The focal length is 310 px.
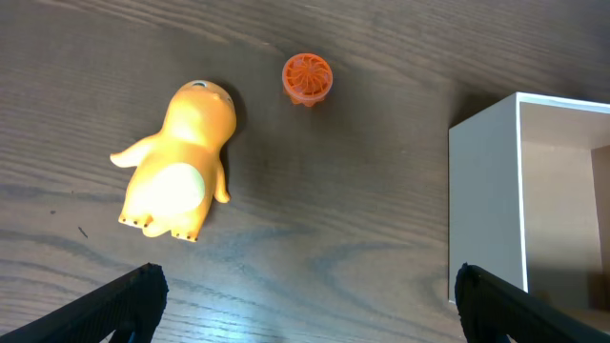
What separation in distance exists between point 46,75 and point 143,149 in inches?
6.19

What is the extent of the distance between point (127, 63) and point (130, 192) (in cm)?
16.1

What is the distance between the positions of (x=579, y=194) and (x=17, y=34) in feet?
2.071

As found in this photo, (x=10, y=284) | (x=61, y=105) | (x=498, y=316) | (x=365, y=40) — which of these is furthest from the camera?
(x=365, y=40)

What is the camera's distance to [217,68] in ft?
1.080

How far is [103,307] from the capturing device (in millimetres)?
71

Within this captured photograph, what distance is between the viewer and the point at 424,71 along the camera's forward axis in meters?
0.359

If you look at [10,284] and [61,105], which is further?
[61,105]

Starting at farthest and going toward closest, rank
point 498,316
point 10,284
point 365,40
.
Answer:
point 365,40, point 10,284, point 498,316

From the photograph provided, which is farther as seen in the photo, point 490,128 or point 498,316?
point 490,128

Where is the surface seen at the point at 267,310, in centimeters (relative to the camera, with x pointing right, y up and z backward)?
(-3.8, -13.1, -29.3)

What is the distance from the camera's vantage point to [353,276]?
30.8 cm

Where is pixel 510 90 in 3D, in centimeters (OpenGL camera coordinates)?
(24.4, 9.8, -37.0)

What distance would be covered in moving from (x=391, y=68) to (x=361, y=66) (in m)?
0.035

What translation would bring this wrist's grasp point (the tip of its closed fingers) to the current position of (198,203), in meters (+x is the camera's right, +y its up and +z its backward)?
(-0.087, 0.009, -0.153)

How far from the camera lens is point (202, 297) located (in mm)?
288

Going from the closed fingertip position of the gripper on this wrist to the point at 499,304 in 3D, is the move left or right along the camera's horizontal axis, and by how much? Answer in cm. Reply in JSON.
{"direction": "right", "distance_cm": 4.6}

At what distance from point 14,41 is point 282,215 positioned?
0.321 m

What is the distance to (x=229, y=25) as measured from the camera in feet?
1.116

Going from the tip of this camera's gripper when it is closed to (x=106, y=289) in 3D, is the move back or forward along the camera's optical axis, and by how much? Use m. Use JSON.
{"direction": "back", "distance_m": 0.020}

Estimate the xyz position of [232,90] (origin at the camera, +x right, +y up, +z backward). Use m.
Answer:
(-0.080, 0.086, -0.327)

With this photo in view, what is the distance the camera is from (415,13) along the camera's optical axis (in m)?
0.372

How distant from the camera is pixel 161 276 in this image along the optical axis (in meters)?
0.098

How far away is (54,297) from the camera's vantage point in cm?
27.2

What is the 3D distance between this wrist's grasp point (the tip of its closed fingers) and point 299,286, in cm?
21.9

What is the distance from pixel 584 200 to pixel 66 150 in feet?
1.837

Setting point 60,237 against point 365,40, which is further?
point 365,40
